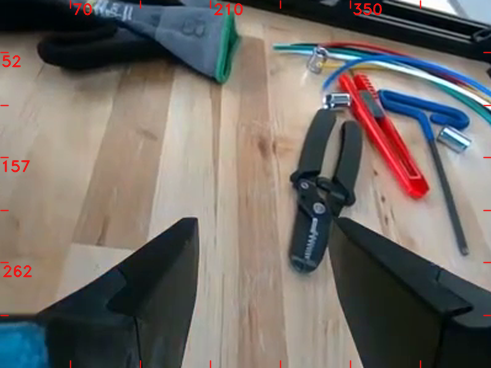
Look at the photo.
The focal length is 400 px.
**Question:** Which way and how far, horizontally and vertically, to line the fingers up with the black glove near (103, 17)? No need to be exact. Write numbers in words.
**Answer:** left twelve centimetres, then up six centimetres

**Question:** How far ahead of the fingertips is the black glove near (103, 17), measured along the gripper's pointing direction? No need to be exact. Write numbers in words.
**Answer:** twenty-six centimetres

